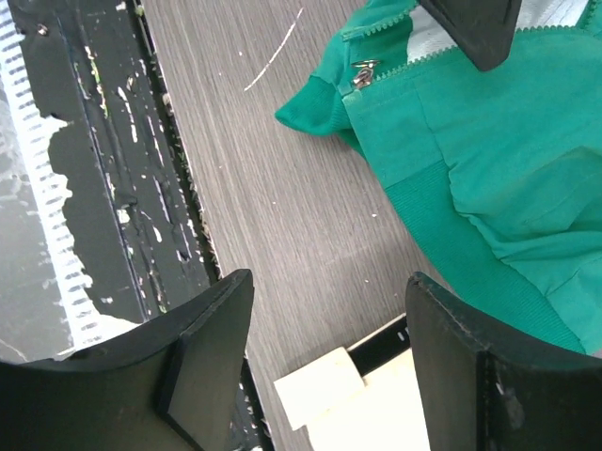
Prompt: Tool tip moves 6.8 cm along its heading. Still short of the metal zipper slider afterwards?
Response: Yes

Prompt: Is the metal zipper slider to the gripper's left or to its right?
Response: right

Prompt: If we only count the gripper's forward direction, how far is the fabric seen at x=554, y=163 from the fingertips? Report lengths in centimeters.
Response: 9.5

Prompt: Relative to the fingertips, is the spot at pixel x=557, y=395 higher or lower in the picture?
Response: Lower

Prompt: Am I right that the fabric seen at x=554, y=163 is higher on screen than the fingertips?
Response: Yes

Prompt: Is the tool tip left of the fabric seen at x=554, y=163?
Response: Yes

